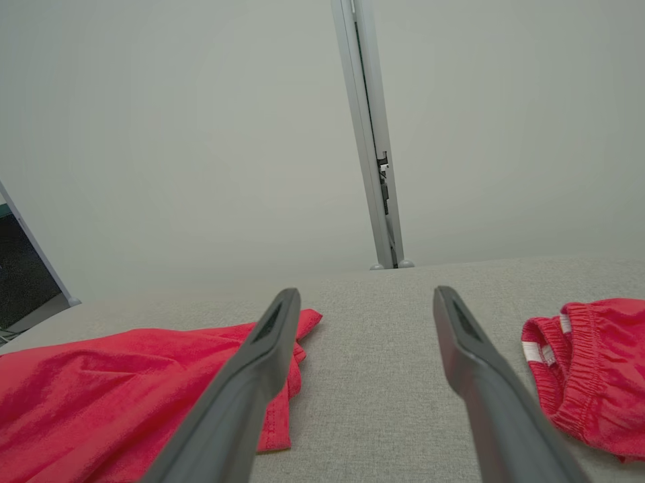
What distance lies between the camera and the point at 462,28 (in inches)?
22.15

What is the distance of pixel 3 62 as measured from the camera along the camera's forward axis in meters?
0.766

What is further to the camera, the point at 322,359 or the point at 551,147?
the point at 551,147

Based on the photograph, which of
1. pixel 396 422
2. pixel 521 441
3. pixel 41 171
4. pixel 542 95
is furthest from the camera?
pixel 41 171

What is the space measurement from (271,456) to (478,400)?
22.2cm

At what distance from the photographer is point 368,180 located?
0.710m

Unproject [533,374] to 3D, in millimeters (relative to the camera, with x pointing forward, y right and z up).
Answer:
(236, 161, -103)

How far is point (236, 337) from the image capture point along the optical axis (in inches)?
15.04

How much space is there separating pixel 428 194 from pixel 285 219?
32.7 centimetres

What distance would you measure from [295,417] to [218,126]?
0.633 meters

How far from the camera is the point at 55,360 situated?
327mm

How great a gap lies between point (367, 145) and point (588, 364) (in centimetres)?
56.9

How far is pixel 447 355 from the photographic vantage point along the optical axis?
0.282 feet

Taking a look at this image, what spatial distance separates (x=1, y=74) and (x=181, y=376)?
0.904 m

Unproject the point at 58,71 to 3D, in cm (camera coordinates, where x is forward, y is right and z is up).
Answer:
(75.0, -56.7, 36.7)

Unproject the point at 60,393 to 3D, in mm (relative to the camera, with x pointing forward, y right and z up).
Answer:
(305, -228, -132)

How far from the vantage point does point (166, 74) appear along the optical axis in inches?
27.91

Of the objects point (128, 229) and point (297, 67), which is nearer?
point (297, 67)

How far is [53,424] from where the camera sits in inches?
11.55

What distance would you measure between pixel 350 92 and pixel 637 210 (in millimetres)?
633

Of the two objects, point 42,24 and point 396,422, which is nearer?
point 396,422

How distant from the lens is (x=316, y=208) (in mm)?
755

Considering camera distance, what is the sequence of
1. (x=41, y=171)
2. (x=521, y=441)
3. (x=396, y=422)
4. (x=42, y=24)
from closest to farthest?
(x=521, y=441) < (x=396, y=422) < (x=42, y=24) < (x=41, y=171)
